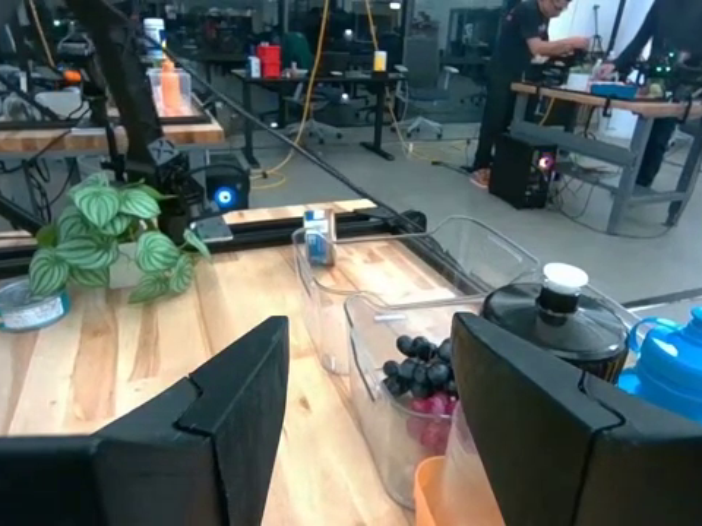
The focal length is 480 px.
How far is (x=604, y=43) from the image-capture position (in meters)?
3.394

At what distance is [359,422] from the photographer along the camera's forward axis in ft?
1.475

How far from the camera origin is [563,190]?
3.698 m

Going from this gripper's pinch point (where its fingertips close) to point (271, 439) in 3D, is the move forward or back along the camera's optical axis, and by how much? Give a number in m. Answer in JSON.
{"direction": "back", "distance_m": 0.023}

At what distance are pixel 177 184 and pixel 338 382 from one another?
384mm

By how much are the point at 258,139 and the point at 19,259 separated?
415.9cm

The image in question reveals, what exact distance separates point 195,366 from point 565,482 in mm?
495

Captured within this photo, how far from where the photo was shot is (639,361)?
27.3 cm

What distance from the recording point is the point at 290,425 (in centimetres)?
44.2

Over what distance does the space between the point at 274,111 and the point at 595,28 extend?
9.201ft

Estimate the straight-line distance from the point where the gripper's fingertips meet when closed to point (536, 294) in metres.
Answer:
0.160

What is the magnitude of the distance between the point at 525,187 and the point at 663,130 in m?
0.897

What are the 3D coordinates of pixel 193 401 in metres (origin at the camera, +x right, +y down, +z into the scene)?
(-0.022, 0.019, 0.065)

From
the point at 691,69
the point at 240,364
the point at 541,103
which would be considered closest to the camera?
the point at 240,364

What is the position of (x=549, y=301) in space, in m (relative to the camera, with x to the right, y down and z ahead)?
(0.092, 0.018, 0.225)

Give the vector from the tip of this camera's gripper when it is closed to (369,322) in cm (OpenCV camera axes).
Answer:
(1.0, 3.8, 34.7)

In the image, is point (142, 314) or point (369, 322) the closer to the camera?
point (369, 322)

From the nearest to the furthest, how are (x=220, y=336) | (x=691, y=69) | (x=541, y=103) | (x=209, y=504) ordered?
(x=209, y=504)
(x=220, y=336)
(x=691, y=69)
(x=541, y=103)

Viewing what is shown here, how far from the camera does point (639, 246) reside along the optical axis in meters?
2.919

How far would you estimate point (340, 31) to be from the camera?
4419mm

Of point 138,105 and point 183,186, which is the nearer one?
point 138,105

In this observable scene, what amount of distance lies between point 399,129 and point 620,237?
2.656 metres

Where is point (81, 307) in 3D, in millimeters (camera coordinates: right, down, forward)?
(-355, 59, 608)

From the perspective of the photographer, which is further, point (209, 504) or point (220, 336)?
point (220, 336)

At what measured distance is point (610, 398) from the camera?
0.221ft

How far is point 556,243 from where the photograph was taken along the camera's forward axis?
2.924 metres

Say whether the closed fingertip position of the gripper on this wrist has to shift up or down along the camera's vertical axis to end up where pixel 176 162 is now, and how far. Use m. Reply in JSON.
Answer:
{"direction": "up", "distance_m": 0.165}
